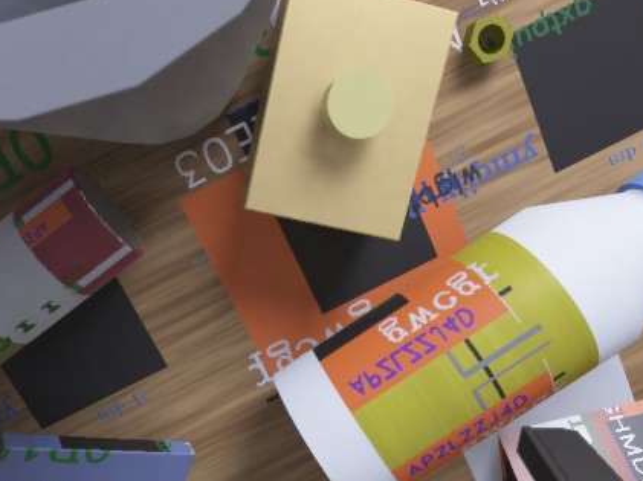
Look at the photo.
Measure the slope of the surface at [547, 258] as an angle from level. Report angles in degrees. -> about 46 deg
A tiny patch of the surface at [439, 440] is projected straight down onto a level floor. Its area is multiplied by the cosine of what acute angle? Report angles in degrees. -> about 14 deg
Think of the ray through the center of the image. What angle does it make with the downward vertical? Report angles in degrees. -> about 14 deg
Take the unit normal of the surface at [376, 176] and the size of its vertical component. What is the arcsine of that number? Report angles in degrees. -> about 90 deg
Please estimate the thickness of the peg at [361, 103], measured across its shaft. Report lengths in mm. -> about 18 mm
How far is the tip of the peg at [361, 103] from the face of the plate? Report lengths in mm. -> about 9 mm
